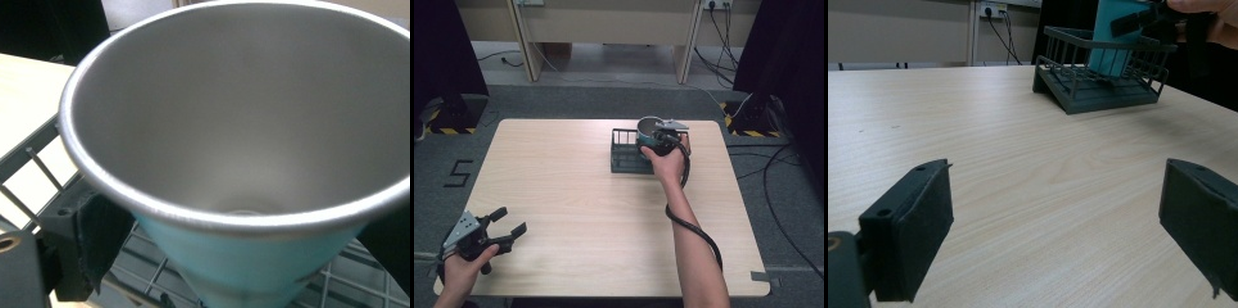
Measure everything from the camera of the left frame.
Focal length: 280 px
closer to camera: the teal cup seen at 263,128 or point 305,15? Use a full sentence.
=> The nearer to the camera, of the teal cup seen at 263,128 and point 305,15, is point 305,15.
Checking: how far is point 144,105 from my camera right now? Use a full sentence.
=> The camera is separated from point 144,105 by 9.5 cm.
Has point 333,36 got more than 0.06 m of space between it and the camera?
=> Yes
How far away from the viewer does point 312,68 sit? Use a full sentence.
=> Seen from the camera, point 312,68 lies at a depth of 9.8 cm.
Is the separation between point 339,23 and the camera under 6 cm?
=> No
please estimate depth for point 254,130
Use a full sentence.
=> In this image, the depth of point 254,130 is roughly 12.4 cm.
